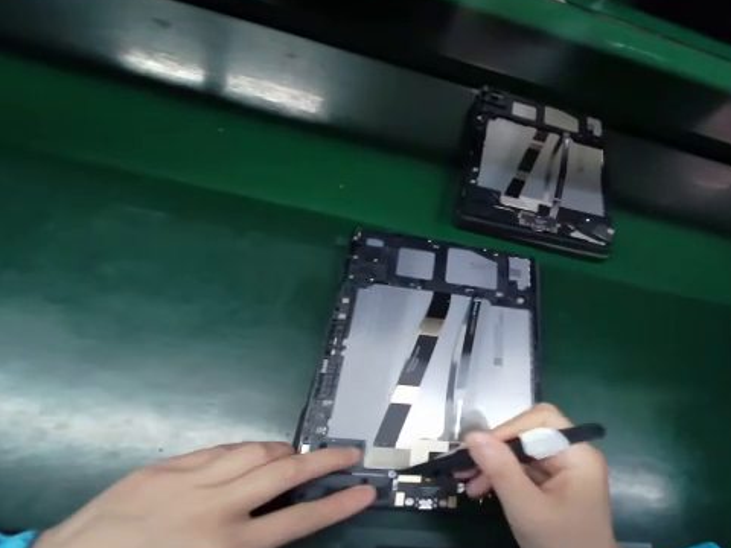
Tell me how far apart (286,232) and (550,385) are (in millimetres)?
260

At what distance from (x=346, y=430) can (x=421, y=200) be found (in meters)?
0.27

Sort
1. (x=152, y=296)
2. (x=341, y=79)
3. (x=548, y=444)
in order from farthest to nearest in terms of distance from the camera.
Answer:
1. (x=341, y=79)
2. (x=152, y=296)
3. (x=548, y=444)

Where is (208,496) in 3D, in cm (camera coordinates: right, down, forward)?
(-6.9, 13.5, 23.3)

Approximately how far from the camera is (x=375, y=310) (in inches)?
13.49

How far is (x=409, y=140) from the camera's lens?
1.593 ft

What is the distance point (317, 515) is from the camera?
9.83 inches

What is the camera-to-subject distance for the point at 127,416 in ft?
1.02

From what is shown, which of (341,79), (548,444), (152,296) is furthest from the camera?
(341,79)

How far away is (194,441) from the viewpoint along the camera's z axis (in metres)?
0.31

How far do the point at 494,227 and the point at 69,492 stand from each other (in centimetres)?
36.5

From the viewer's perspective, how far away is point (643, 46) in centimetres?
70.0

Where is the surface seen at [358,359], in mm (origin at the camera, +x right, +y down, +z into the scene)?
(-2, 74, 318)

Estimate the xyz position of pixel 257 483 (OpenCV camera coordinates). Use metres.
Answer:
(-0.048, 0.132, 0.237)

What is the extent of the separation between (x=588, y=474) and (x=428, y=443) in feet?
0.32

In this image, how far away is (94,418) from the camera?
30.8 centimetres

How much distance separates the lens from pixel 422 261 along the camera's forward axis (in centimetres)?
37.1

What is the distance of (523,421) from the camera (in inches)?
9.71

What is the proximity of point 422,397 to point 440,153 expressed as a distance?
319 millimetres

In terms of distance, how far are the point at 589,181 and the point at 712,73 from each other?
515 mm

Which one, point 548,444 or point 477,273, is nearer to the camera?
point 548,444
